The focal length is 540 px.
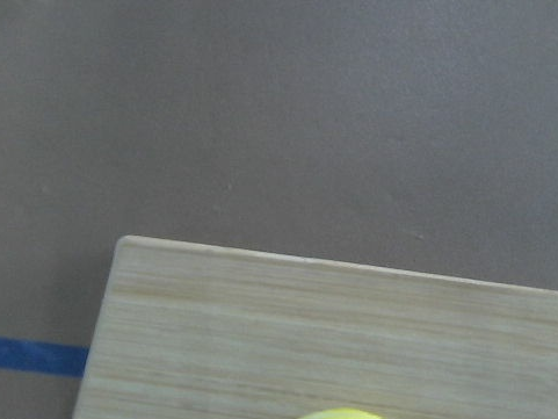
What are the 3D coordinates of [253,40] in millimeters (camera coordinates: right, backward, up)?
(-11, -222, 71)

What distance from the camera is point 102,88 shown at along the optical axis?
220 mm

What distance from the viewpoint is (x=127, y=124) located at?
0.706ft

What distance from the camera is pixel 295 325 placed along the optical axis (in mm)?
173

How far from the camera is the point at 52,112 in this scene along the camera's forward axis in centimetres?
21.8

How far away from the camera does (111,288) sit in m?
0.18

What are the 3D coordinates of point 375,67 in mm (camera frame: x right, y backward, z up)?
(39, -216, 58)

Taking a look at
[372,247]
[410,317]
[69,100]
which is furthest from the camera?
[69,100]

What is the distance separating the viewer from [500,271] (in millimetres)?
191

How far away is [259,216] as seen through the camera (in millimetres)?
202

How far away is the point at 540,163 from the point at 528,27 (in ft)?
0.20

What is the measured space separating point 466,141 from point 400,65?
1.62 inches

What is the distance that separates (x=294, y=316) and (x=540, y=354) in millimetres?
79

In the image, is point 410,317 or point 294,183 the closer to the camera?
point 410,317

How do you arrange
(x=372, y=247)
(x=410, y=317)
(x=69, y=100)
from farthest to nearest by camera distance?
(x=69, y=100) → (x=372, y=247) → (x=410, y=317)

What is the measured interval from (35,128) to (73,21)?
0.164ft

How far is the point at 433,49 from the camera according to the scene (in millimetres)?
217

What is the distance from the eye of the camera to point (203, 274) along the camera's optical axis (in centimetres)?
17.9

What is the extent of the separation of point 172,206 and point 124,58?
6.8cm

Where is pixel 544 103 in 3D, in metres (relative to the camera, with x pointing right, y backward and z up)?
(0.106, -0.208, 0.042)

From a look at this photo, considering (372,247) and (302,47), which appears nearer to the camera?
(372,247)

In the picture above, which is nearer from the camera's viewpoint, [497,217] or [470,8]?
[497,217]

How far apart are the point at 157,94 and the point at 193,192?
45 millimetres
